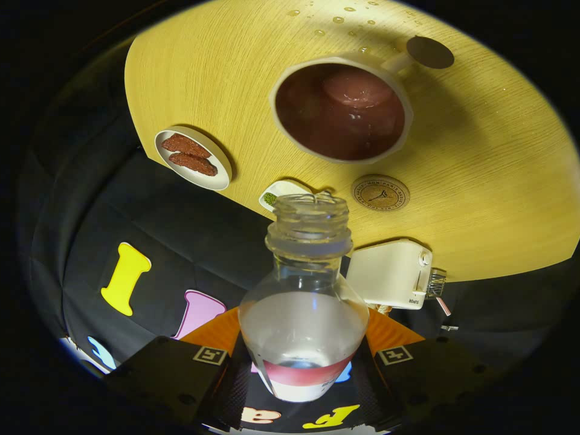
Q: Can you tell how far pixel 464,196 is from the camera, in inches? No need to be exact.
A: 8 inches
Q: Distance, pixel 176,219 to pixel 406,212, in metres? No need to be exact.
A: 0.70 metres
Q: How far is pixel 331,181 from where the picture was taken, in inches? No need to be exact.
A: 13 inches
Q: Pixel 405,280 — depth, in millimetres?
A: 322 millimetres
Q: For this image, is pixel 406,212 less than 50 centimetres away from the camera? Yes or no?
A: Yes
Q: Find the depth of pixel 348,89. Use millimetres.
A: 148 millimetres
